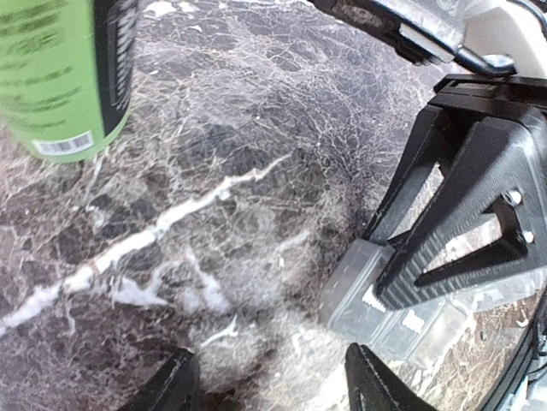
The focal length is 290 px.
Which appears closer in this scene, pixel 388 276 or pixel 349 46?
pixel 388 276

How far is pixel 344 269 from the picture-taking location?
0.12 m

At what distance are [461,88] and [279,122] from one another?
3.38 inches

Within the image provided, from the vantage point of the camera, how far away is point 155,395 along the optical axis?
6.1 centimetres

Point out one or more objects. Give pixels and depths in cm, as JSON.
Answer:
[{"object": "green canister", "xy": [60, 77], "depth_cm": 4.6}]

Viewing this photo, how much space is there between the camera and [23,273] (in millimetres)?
76

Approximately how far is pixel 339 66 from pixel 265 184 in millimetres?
95

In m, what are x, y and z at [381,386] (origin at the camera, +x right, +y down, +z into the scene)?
(0.030, 0.047, 0.063)

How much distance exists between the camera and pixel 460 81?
0.11 m

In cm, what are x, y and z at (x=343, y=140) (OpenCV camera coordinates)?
(4.0, -3.4, 14.7)

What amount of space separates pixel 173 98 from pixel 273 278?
0.279ft

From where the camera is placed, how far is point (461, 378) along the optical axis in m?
0.17

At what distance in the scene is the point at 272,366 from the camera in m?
0.11

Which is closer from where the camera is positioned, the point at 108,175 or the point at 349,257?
the point at 108,175

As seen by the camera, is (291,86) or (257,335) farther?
(291,86)

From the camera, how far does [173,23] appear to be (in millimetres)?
118

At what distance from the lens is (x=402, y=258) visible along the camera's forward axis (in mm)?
98

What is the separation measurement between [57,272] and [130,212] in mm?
35
